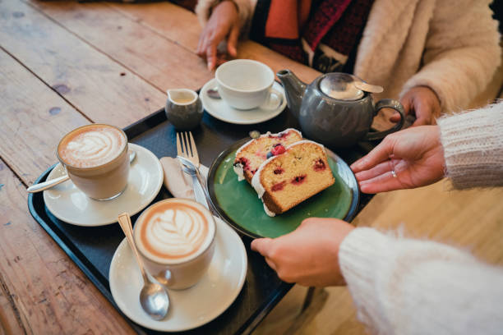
How far does the camera sit from the green plate at <252, 208> in centimetres? Number only. -> 47.1
I'd like the distance from the camera to the white teacup at <176, 241>. Give it in centimetres. Number only. -> 36.5
Would you say the white saucer at <189, 298> or the grey teapot at <335, 107> is farther from the camera? -> grey teapot
Less than 20cm between the lens and the metal spoon at <63, 178>? -> no
How far away from the viewer does the surface at <26, 70> sit in centimetres? Number only. -> 66.4
Tell me the distance from the viewpoint to the surface at <37, 263>. Give it in centimetres. Number only. -> 40.9
